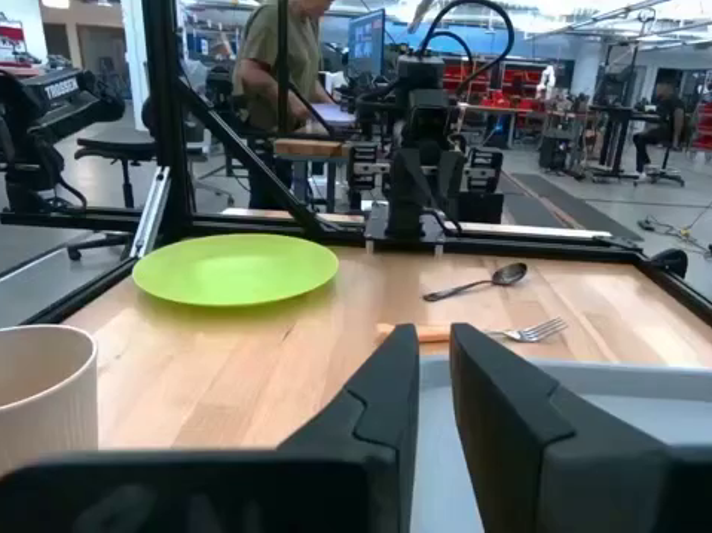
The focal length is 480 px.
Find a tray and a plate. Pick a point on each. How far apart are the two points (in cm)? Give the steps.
Tray: at (687, 406), depth ≈ 40.7 cm
Plate: at (232, 270), depth ≈ 63.4 cm
Offset in the image plane ≈ 47.6 cm
Depth offset = 63.4 − 40.7 = 22.7 cm
Total distance = √(offset in the image plane² + depth offset²) = √(47.6² + 22.7²) = 52.7 cm
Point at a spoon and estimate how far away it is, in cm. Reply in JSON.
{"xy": [512, 272], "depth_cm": 68.5}
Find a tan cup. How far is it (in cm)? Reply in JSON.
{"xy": [6, 379], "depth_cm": 25.3}
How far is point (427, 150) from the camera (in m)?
0.577
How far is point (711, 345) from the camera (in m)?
0.517
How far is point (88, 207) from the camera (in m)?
0.814
